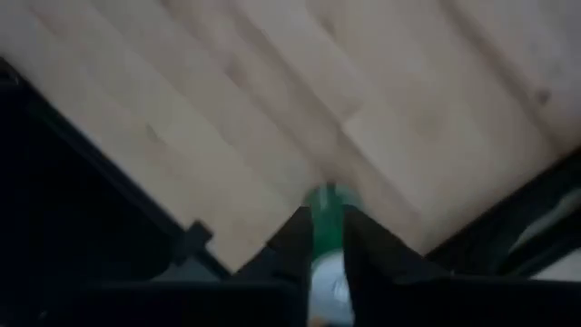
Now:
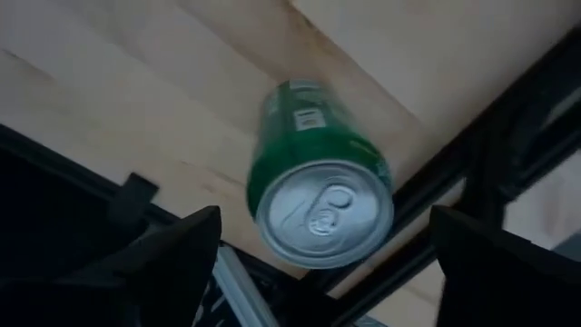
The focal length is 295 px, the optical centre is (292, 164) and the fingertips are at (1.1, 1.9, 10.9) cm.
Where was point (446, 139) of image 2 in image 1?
[443, 236]
